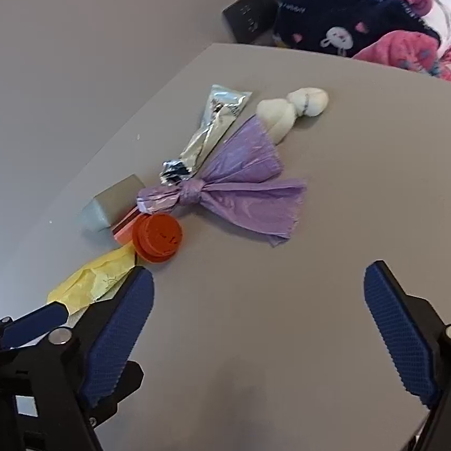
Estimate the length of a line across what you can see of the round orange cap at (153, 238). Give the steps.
Actual span: about 4.5 cm
Opposite edges: (131, 241), (183, 236)
Span in pixels = sqrt((183 - 131)^2 + (241 - 236)^2) = 52 px
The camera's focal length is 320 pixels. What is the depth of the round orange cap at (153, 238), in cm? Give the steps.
Depth = focal length * actual span / span in pixels = 320 * 4.5 / 52 = 27.7 cm
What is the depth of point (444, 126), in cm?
25.2
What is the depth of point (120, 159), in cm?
40.6
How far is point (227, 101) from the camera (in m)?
0.360
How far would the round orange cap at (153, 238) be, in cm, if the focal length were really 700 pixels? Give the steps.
Depth = focal length * actual span / span in pixels = 700 * 4.5 / 52 = 60.6 cm
